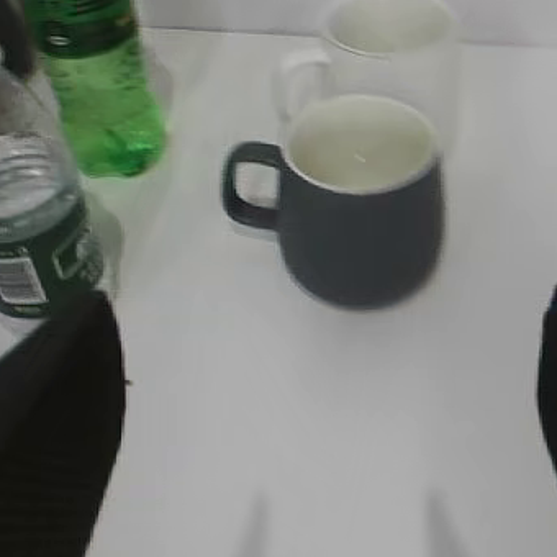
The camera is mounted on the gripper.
what is distance of the cestbon at pixel 5,202 to the camera
Answer in inches.
Answer: 13.3 inches.
Align with the cestbon at pixel 5,202: left or right?
Answer: Left.
